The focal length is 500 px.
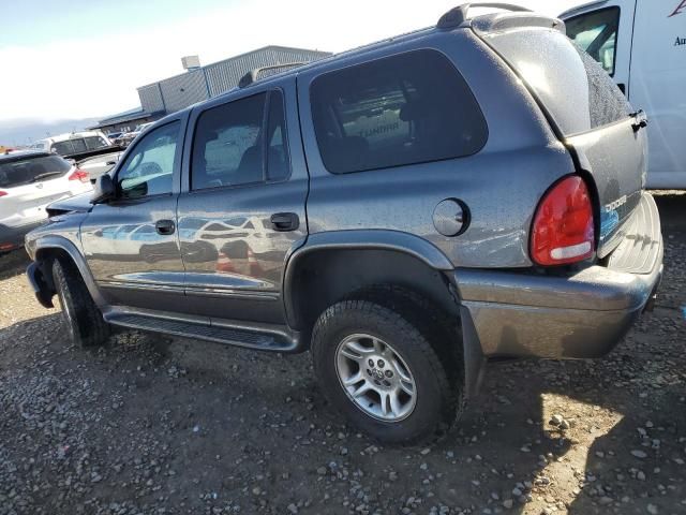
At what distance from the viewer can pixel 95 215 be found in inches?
144

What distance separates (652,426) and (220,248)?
7.80 ft

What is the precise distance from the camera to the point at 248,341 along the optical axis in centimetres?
297

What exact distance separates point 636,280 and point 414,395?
1.06 meters

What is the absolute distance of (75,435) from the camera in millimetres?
3086

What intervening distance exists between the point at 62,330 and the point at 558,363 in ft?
14.0

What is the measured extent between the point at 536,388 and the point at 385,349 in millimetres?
1016

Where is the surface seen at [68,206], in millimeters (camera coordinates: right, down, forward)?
(-2205, -408, 4043)

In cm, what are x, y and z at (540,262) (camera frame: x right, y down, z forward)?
(75, 2, 192)

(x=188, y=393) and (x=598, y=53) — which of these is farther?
(x=598, y=53)

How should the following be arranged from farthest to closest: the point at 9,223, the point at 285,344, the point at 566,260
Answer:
the point at 9,223 > the point at 285,344 > the point at 566,260

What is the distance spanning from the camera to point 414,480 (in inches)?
91.5

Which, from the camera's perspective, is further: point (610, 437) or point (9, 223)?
point (9, 223)

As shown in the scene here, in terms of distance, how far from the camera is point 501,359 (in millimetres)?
2225

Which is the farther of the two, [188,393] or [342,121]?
[188,393]

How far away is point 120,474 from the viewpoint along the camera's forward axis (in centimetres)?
268

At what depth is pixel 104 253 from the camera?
11.9 feet

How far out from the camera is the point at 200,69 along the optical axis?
149ft

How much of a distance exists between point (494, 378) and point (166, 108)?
179 ft

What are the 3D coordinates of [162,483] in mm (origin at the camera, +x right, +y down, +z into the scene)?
(-921, 1151, 2570)

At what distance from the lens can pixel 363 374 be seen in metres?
2.56

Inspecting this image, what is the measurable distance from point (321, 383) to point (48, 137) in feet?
40.0

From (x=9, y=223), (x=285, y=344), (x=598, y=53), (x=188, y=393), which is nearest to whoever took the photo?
(x=285, y=344)
